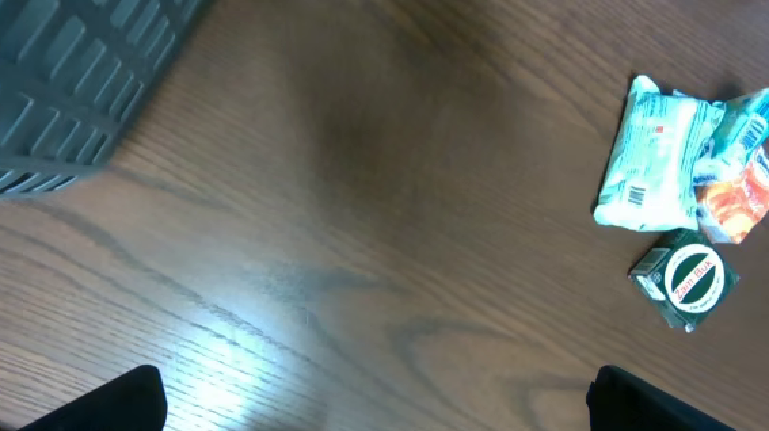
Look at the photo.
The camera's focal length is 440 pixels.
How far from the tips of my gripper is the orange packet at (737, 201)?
Estimated at 39.4 cm.
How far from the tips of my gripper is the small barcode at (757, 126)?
Estimated at 39.2 cm.
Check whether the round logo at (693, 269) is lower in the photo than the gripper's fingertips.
No.
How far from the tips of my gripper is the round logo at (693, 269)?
Estimated at 36.7 cm.
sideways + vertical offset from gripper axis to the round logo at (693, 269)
Aligning the claw with the round logo at (693, 269) in the gripper's frame takes 25.9 cm to the right and 10.7 cm down.
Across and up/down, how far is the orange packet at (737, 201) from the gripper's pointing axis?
Go 29.3 cm to the right and 5.7 cm down.
